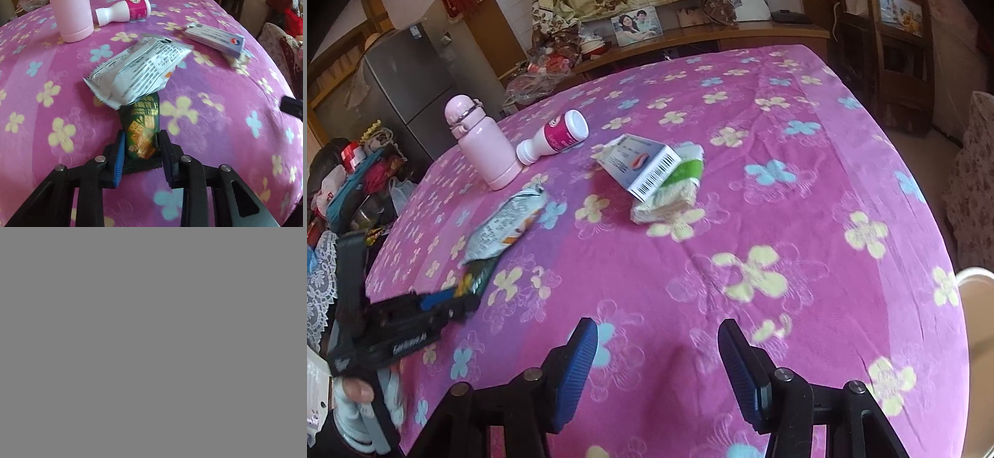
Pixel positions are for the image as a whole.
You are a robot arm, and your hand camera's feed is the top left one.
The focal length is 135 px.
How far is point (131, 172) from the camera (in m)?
0.11
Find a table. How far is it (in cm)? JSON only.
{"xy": [32, 124], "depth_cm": 12.6}
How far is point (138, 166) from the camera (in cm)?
10.5
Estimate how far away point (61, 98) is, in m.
0.15
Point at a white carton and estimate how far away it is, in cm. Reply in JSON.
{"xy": [216, 38], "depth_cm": 18.9}
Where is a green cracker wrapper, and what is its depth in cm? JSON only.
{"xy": [142, 124], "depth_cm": 11.4}
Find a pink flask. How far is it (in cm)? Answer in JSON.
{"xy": [71, 1], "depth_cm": 14.4}
